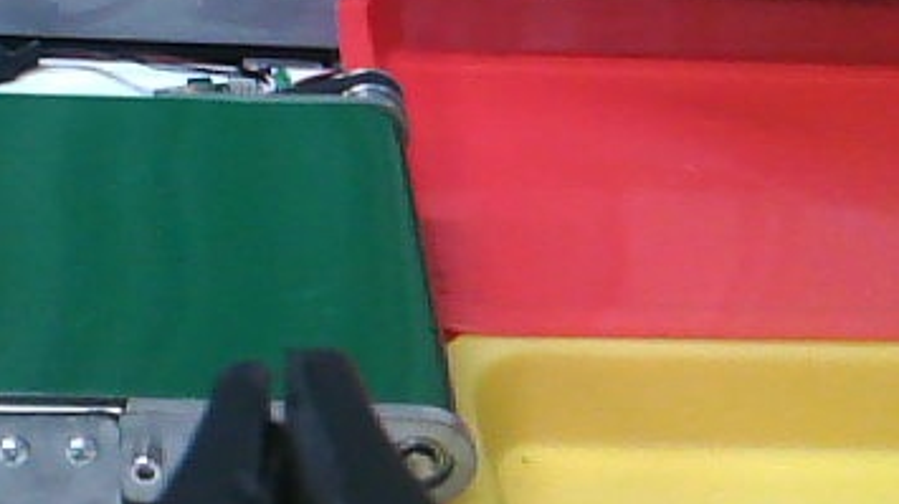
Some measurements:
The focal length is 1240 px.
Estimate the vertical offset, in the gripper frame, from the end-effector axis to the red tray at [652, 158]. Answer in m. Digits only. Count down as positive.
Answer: 0.126
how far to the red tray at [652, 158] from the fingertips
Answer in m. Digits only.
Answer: 0.426
